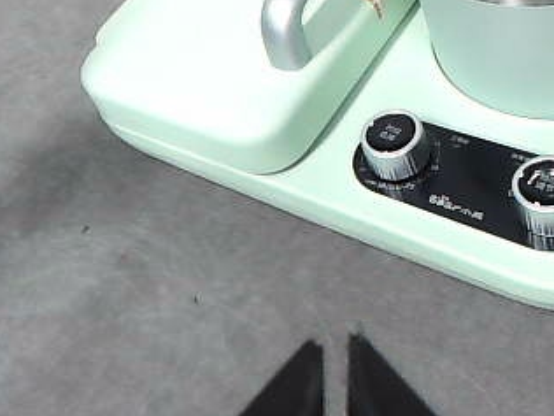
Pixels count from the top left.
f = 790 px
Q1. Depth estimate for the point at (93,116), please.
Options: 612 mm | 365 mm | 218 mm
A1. 612 mm

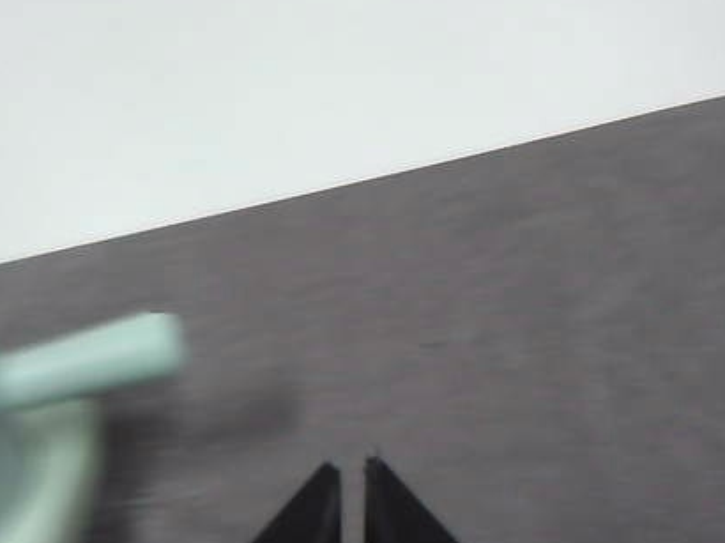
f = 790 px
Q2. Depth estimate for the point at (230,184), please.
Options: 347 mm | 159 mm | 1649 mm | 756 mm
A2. 756 mm

